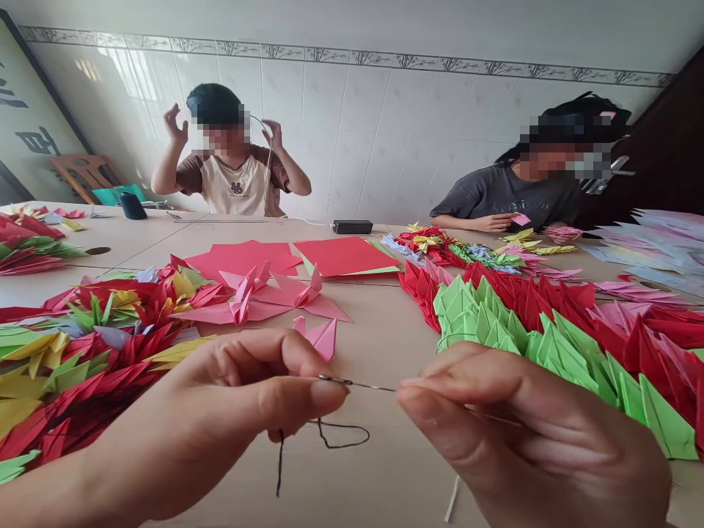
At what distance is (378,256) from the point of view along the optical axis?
2.100ft

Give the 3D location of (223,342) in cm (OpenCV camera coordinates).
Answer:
(-6.5, 5.3, 10.8)

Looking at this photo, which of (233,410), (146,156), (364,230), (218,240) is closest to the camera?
(233,410)

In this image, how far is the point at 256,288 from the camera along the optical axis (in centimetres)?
41.2

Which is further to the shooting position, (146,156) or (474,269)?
(146,156)

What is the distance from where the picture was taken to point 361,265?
22.60 inches

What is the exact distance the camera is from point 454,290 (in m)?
0.445

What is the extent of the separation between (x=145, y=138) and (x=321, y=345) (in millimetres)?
2484

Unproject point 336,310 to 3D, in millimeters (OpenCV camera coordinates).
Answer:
(-29, 111, 416)

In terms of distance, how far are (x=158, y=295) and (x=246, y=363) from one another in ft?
1.221

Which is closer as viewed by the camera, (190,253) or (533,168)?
(190,253)

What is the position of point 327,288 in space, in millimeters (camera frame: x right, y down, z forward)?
(-52, 67, 474)

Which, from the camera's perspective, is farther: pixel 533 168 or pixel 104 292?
pixel 533 168

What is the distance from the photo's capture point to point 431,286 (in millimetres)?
491

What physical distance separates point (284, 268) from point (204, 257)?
213 mm

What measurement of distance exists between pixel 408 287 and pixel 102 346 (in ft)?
1.674

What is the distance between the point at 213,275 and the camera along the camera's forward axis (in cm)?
46.4

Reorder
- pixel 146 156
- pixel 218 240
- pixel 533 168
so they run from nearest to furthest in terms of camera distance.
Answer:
pixel 218 240
pixel 533 168
pixel 146 156

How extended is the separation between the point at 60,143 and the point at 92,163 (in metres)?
0.188

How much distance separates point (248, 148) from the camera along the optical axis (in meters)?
0.912

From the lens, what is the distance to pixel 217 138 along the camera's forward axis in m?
0.808

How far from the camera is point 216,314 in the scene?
0.336m

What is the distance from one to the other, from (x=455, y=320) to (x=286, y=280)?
30.2cm
